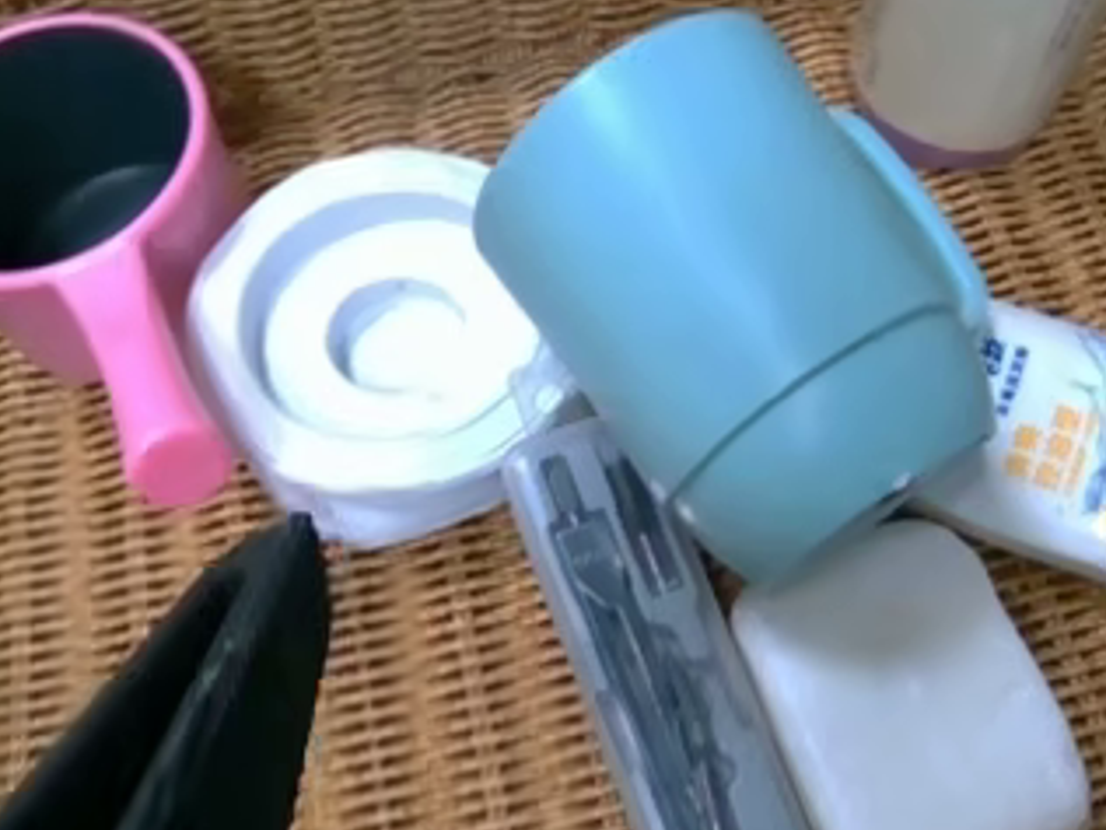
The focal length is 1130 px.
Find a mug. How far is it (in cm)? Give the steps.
Position in the image: (57, 194)
Edges: (14, 341), (215, 131)
Span in the image = √((215 − 14)² + (341 − 131)²) = 291 px
Actual span ≈ 7.7 cm
Distance = focal length × actual span ÷ span in the image = 1130 × 7.7 ÷ 291 = 29.9 cm
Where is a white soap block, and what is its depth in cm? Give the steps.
Position in the image: (904, 688)
Edges: (790, 762), (1033, 663)
Span in the image = √((1033 − 790)² + (762 − 663)²) = 262 px
Actual span ≈ 5.8 cm
Distance = focal length × actual span ÷ span in the image = 1130 × 5.8 ÷ 262 = 25.0 cm
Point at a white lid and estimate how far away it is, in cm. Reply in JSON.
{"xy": [383, 376], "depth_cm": 28.9}
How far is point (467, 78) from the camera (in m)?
0.358
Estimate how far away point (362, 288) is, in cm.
29.5
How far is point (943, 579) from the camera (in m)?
0.255
